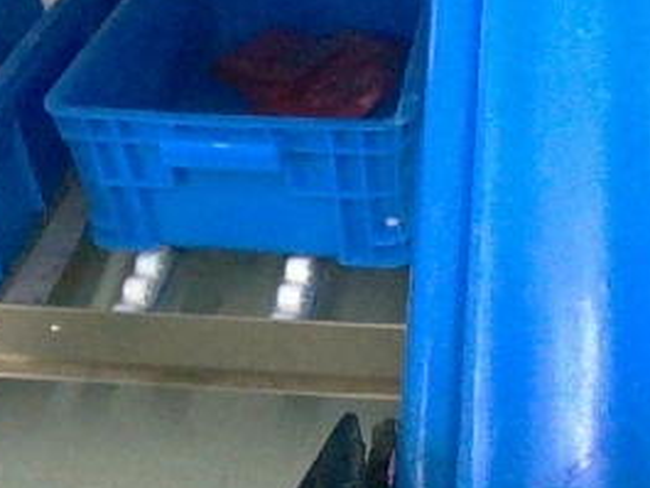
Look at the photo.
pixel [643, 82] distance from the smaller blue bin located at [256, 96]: 101 cm.
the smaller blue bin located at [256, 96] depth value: 108 cm.
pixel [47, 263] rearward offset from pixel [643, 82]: 84 cm.
